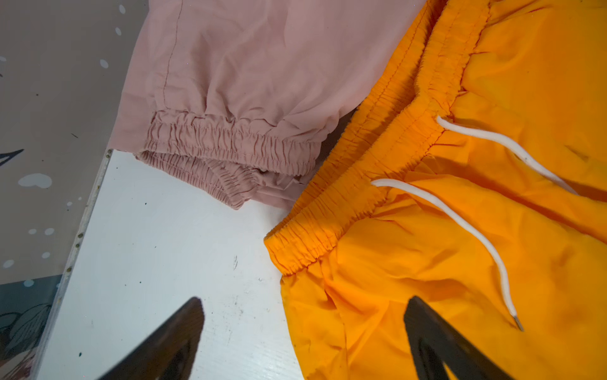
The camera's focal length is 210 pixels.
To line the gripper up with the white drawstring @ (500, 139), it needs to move 156 mm right.
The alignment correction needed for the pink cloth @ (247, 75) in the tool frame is 51 mm left and 83 mm up.
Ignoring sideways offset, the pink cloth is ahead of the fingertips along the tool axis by 172 mm.
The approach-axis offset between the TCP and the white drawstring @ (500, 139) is 100 mm.
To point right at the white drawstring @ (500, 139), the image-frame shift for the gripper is up.
